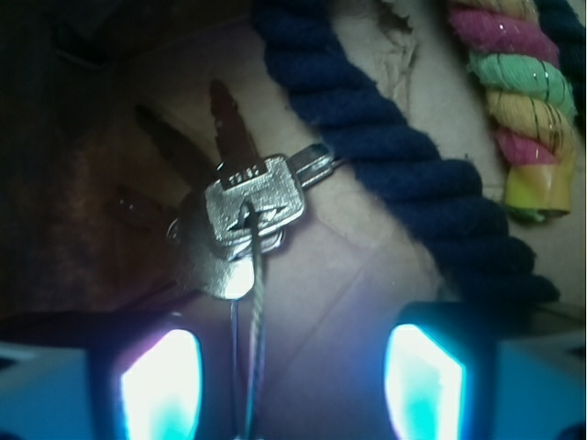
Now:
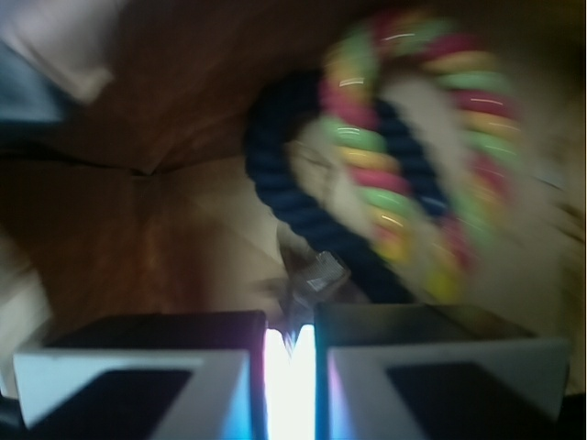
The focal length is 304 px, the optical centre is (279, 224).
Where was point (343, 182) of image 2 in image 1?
[430, 62]
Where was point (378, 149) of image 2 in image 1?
out of view
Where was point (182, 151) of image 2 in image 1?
[150, 21]
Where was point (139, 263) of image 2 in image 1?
[61, 201]
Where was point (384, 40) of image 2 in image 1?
out of view
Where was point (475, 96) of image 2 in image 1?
out of view
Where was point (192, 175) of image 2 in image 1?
[164, 63]
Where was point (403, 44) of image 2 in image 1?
out of view
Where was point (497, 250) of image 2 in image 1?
out of view
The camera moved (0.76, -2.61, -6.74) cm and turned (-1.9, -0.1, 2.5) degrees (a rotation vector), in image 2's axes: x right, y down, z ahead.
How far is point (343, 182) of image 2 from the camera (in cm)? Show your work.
Match in image 1: (430, 62)
Lens distortion: too large to triangulate
Depth by eye: about 13.9 cm
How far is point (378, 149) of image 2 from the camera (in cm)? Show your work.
Match in image 1: out of view, so can't triangulate
Depth by eye: about 11.7 cm
